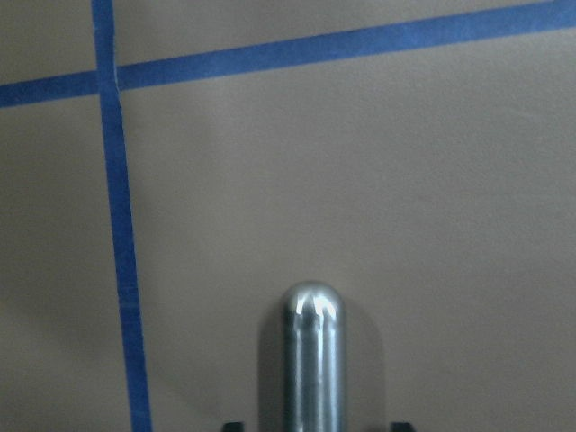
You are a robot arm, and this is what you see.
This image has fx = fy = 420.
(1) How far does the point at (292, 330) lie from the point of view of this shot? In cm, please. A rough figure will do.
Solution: The point at (292, 330) sits about 15 cm away.
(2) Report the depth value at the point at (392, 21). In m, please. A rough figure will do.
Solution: Maybe 0.15 m.
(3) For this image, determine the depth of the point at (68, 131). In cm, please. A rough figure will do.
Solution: About 18 cm from the camera.
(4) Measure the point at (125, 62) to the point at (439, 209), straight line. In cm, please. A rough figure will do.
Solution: They're about 14 cm apart.
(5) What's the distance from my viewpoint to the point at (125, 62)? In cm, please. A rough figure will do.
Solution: Its depth is about 17 cm.
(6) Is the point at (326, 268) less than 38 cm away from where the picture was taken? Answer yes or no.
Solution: Yes.
